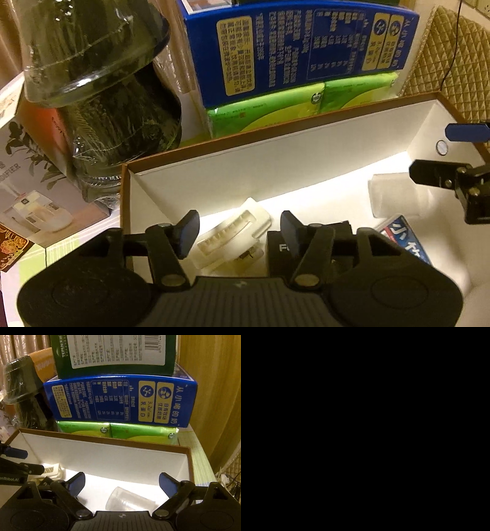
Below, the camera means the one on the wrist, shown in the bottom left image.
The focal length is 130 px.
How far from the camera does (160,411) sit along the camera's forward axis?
0.217 meters

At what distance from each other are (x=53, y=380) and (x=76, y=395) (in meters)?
0.058

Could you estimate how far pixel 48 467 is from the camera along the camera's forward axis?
0.858 ft

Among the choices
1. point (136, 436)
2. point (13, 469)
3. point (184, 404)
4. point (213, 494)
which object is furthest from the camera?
point (136, 436)

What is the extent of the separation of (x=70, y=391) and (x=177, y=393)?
18.1cm

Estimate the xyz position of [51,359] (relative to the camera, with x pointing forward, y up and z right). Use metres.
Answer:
(0.259, 0.180, -0.167)

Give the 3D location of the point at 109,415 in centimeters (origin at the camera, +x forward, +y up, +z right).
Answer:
(24.4, 3.2, -2.0)

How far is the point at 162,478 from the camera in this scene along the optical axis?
120 mm

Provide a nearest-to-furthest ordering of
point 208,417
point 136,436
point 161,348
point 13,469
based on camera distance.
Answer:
point 13,469
point 161,348
point 136,436
point 208,417

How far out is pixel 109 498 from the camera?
230 millimetres

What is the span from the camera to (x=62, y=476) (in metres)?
0.270

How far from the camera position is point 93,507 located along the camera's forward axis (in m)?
0.219

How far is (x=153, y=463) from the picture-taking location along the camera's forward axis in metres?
0.200

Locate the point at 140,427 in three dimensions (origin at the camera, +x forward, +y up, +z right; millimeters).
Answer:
(245, 11, 35)

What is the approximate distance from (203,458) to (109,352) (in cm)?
30.9

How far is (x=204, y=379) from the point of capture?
364 mm

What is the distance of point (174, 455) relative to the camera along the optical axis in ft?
0.583

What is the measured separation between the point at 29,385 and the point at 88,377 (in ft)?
0.420

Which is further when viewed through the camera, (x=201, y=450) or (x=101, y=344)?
(x=201, y=450)

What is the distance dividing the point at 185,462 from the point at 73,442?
17.5 cm

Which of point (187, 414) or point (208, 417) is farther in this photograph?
point (208, 417)

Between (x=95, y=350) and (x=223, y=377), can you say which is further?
(x=223, y=377)

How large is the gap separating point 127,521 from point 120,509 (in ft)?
0.626
